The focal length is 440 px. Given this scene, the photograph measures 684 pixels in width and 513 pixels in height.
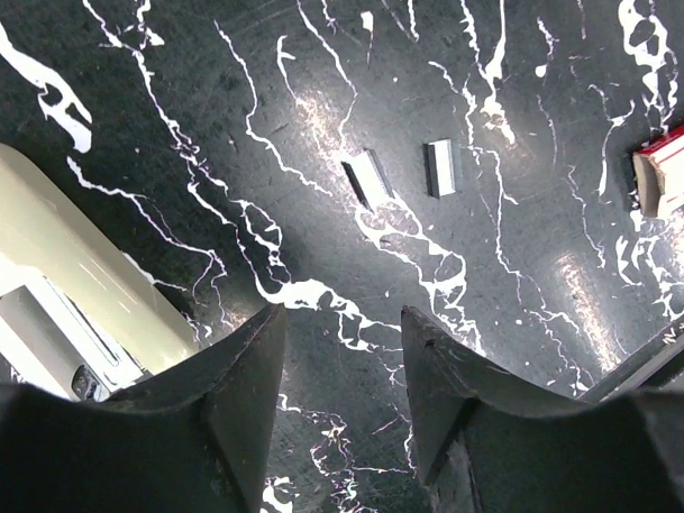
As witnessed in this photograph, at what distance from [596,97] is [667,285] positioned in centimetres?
13.8

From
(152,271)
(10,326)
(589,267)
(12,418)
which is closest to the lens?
(12,418)

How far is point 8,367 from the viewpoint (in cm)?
17.8

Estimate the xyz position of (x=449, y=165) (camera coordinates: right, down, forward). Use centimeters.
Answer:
(5.2, -4.4, 20.9)

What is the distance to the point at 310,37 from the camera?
0.177 m

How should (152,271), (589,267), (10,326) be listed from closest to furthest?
1. (10,326)
2. (152,271)
3. (589,267)

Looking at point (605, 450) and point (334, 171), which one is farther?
point (334, 171)

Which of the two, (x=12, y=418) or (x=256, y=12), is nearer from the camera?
(x=12, y=418)

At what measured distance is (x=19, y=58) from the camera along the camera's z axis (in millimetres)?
153

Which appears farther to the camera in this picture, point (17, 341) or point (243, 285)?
point (243, 285)

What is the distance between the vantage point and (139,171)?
0.566 ft

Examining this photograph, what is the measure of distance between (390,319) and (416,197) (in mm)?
63

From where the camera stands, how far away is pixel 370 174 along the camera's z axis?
20.0 centimetres

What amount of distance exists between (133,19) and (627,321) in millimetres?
310

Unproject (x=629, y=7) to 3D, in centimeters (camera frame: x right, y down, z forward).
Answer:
(14.3, -12.4, 21.4)

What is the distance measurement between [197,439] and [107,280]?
0.365ft

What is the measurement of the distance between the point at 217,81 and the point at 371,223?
8.9 cm

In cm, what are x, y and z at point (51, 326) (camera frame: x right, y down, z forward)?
(-11.0, 2.6, 16.6)

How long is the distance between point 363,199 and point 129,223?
0.327 ft

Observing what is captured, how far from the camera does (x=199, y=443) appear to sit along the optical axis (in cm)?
6.5

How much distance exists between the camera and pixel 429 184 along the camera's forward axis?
0.209m

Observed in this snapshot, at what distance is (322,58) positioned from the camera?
0.181 metres

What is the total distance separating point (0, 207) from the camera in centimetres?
13.9
